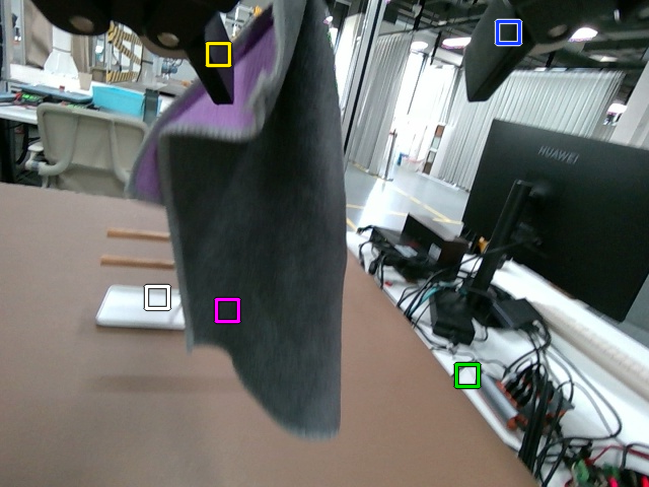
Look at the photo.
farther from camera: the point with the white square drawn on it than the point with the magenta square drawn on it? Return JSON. {"result": true}
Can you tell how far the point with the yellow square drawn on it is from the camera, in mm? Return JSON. {"result_mm": 125}
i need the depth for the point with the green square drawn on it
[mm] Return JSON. {"result_mm": 699}
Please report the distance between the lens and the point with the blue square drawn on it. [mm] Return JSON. {"result_mm": 114}
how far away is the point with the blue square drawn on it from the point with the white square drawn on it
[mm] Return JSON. {"result_mm": 651}
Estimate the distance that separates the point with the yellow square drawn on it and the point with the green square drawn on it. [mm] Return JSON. {"result_mm": 712}
